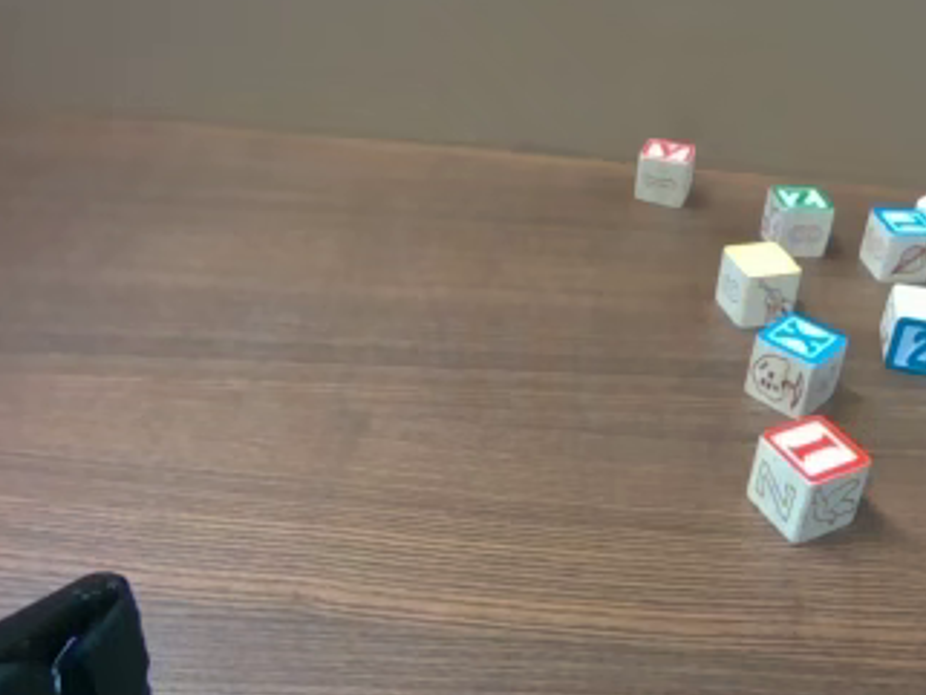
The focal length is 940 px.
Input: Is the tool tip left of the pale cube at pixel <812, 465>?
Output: yep
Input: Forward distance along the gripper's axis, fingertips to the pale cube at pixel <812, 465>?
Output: 199 millimeters
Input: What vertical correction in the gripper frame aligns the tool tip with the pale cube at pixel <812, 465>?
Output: 128 millimeters down
